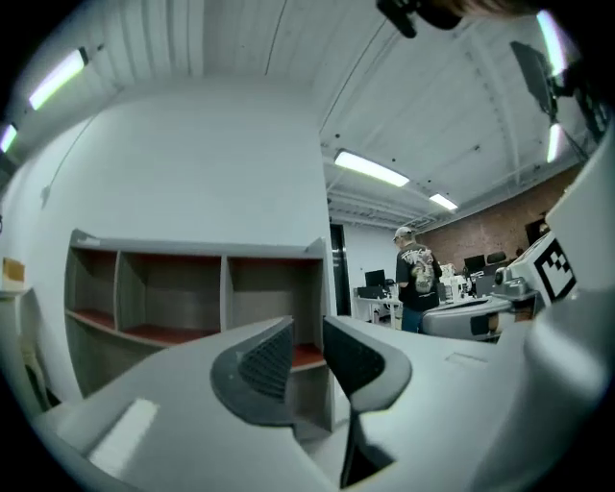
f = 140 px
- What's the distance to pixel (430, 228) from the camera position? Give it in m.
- around 3.88 m
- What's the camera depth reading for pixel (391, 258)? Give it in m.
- around 4.10 m
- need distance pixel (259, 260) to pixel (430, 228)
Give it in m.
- around 5.43 m
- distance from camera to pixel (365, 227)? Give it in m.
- around 4.10 m
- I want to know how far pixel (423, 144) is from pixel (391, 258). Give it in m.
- around 3.36 m
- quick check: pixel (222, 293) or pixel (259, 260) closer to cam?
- pixel (222, 293)
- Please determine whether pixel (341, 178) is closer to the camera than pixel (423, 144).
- no
